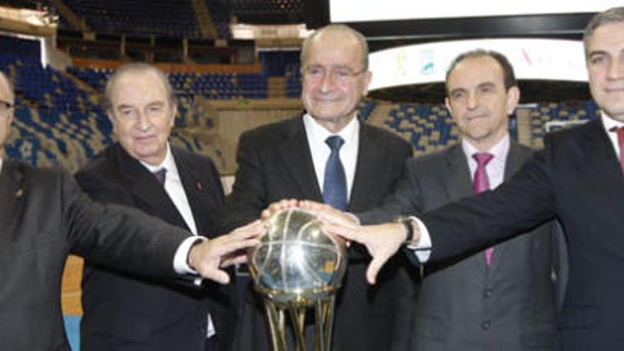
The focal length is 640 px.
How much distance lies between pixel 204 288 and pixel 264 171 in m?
0.47

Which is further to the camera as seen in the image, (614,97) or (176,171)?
(176,171)

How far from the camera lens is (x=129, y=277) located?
2.16 m

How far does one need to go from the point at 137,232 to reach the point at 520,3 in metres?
3.74

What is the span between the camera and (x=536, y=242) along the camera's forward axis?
2.05 metres

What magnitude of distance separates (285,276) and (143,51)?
711 inches

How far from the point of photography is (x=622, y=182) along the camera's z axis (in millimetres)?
1754

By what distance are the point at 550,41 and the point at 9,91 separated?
688 centimetres

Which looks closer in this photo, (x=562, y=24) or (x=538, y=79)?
(x=562, y=24)

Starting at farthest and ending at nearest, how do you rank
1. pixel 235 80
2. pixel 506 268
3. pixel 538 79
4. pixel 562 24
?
pixel 235 80, pixel 538 79, pixel 562 24, pixel 506 268

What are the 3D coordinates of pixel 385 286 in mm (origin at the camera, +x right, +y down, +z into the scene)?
(261, 397, 2264)

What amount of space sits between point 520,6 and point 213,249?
12.3 ft

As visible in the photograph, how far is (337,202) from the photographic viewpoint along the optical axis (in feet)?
7.11

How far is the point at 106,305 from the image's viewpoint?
2125 millimetres

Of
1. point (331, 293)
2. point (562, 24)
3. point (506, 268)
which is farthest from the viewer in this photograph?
point (562, 24)

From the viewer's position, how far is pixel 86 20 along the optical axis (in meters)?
18.3

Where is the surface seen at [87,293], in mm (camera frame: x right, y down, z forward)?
(-776, 407, 2197)

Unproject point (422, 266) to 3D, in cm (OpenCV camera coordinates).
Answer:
(37, 31, 215)

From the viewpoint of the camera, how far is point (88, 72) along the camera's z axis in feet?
57.1

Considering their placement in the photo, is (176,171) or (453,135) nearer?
(176,171)

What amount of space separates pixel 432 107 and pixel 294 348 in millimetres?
14714

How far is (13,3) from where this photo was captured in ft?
53.0

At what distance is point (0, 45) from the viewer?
1664 cm
